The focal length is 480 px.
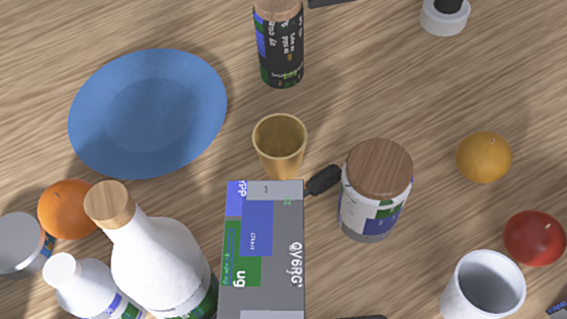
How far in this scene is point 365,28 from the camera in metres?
0.79

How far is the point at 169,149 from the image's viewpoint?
0.68m

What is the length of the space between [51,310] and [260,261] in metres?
0.41

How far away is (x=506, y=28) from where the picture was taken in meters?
0.78

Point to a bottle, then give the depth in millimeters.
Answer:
[156,261], 373 millimeters

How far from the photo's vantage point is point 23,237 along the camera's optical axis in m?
0.59

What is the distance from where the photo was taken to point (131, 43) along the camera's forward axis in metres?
0.80

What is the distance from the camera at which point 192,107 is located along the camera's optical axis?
722mm

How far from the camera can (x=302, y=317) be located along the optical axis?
0.28m

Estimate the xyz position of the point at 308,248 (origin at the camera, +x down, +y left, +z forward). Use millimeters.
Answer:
(114, -31, 606)

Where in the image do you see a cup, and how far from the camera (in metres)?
(483, 289), 0.539 metres

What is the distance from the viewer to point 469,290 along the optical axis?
1.842 ft

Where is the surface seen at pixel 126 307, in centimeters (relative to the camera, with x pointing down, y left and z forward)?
(16.1, 17.2, 51.0)

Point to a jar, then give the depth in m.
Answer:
[374, 189], 0.491 m
